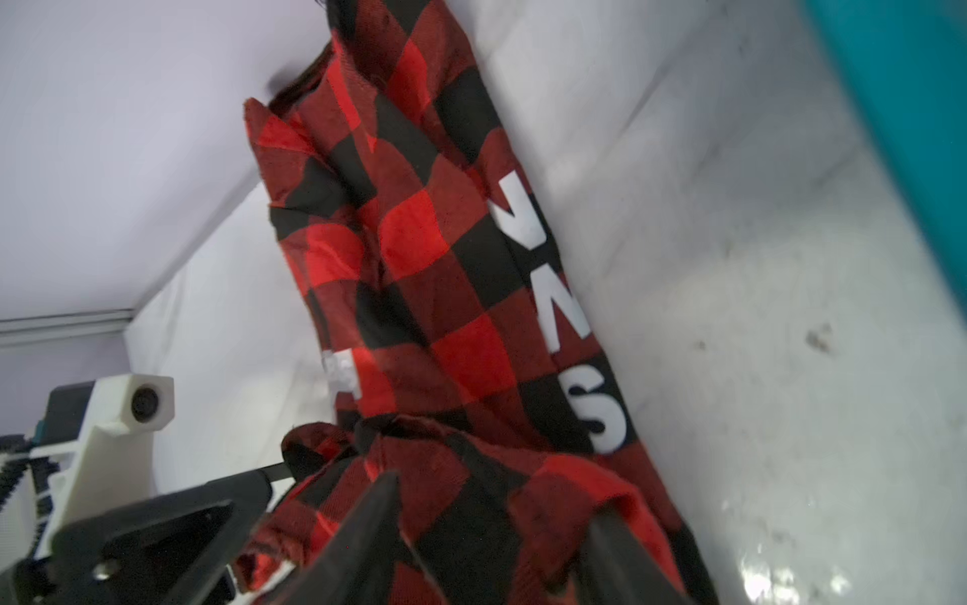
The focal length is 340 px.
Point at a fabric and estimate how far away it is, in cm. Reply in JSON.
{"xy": [481, 404], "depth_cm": 16.9}
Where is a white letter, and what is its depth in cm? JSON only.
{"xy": [596, 406], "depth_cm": 15.1}
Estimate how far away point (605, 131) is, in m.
0.156
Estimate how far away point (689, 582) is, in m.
0.142
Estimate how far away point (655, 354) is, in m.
0.153
